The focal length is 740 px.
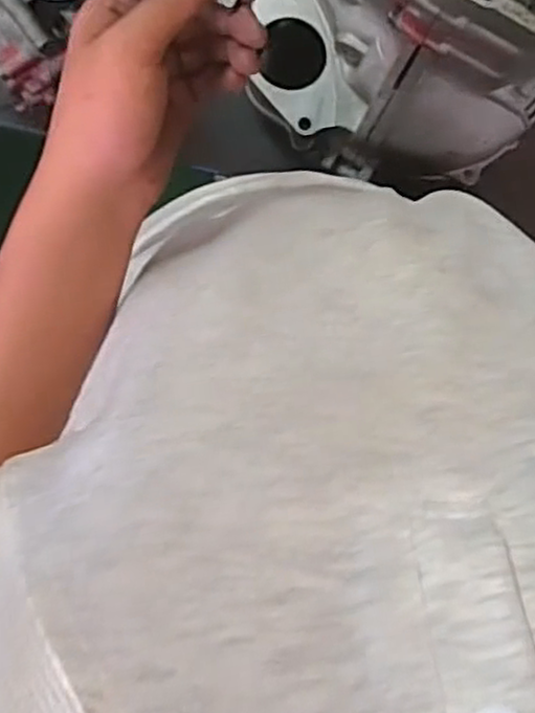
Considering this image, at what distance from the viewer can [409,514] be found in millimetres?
207

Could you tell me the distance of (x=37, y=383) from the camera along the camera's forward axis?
1.217 feet

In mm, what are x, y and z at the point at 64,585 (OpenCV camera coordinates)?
(-49, 56, 205)

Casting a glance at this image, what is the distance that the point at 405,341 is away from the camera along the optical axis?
272 millimetres

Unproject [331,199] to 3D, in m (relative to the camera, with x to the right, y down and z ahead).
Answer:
(0.037, -0.088, 0.406)

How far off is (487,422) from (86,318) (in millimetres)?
210

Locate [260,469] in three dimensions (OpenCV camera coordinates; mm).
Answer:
(-1, 32, 222)

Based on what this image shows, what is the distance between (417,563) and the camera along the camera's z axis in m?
0.194

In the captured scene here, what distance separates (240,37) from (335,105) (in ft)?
0.980

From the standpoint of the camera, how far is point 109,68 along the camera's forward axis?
32.5 cm

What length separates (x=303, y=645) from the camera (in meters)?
0.185

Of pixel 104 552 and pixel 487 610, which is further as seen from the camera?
pixel 104 552

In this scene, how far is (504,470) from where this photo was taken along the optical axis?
0.219m

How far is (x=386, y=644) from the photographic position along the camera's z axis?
18.2cm

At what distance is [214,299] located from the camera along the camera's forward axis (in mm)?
309

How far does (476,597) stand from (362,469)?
0.168 ft

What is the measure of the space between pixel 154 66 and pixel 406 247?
139 millimetres

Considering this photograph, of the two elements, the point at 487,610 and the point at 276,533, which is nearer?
the point at 487,610

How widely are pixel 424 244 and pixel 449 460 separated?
0.465 feet

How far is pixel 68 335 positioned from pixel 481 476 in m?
0.221
